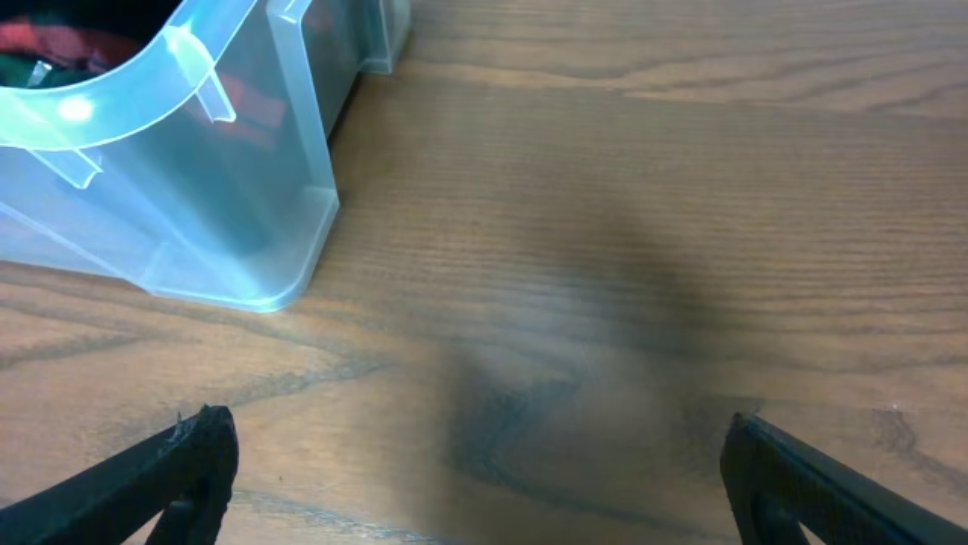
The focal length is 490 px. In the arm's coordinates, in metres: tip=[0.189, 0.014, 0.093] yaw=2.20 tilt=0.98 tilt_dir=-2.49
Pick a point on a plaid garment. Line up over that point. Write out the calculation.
Plaid garment: at (68, 38)
Where the gripper would land: (488, 509)
Error right in the image ~ -0.170 m
Error up in the image ~ 0.164 m
Image right, in the arm's axes = (cos(yaw), sin(yaw)) = (cos(2.20), sin(2.20)) = (-0.589, 0.808)
Image up, in the arm's axes = (-sin(yaw), cos(yaw)) = (-0.808, -0.589)
Move = error right * image right + error up * image up = -0.170 * (-0.589, 0.808) + 0.164 * (-0.808, -0.589) = (-0.032, -0.234) m
Goal = tip + move = (0.189, 0.014) + (-0.032, -0.234) = (0.157, -0.220) m
Distance to move = sqrt((-0.032)**2 + (-0.234)**2) = 0.236 m
Lined up already (within 0.02 m)? 0.236 >= 0.02, so no
